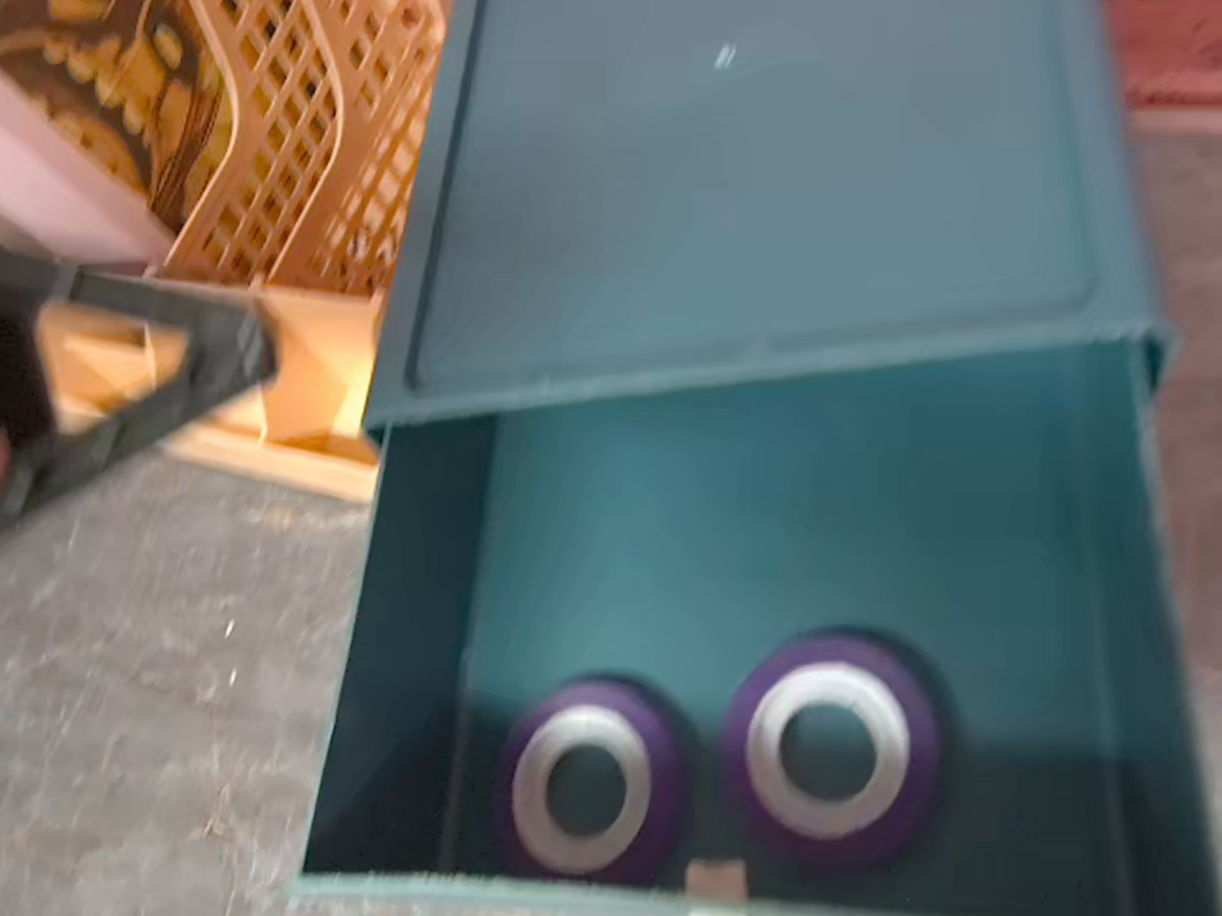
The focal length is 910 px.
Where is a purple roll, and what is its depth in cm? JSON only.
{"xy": [833, 667], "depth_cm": 23.8}
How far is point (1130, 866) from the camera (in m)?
0.207
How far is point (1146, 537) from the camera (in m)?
0.187
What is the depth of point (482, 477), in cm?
28.9
